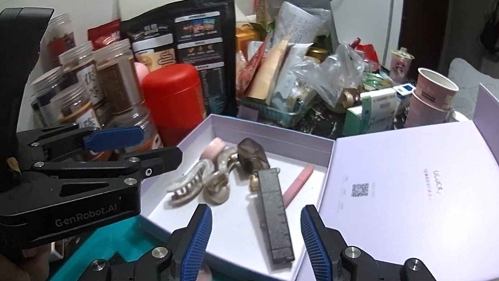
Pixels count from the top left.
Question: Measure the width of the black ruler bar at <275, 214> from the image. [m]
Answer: About 0.025 meters.

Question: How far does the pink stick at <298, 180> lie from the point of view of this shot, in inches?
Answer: About 12.5 inches.

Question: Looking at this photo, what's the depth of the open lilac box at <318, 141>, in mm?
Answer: Its depth is about 329 millimeters.

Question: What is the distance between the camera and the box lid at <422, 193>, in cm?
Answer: Roughly 16.8 centimeters from the viewpoint.

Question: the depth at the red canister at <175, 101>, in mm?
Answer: Somewhere near 317 millimeters.

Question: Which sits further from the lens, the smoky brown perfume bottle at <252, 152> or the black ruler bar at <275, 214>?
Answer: The smoky brown perfume bottle is deeper.

